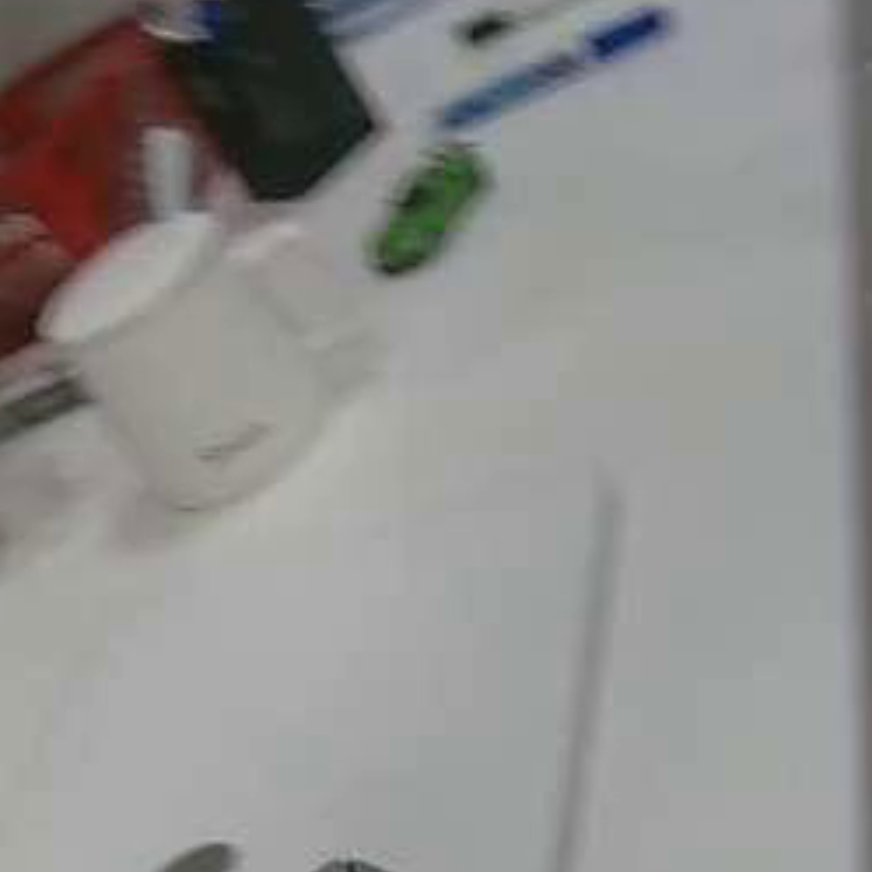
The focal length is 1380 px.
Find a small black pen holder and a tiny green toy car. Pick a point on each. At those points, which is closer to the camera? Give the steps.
Small black pen holder: at (267, 75), depth ~ 77.9 cm
Tiny green toy car: at (421, 208), depth ~ 66.7 cm
Compare the depths: 66.7 < 77.9
Answer: tiny green toy car
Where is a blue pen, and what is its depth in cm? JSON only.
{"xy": [579, 68], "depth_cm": 72.5}
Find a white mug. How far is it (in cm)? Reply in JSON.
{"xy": [187, 362], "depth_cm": 54.5}
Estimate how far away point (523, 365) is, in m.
0.537
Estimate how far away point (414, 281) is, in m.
0.648
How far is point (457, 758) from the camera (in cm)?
37.8
